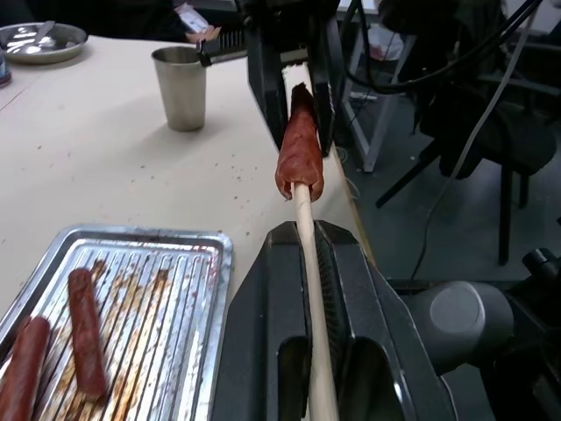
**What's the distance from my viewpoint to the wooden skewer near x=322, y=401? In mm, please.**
roughly 60 mm

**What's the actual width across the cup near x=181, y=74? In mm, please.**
roughly 53 mm

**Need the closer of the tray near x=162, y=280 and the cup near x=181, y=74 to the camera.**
the tray

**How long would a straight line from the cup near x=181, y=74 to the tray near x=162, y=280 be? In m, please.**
roughly 0.246 m

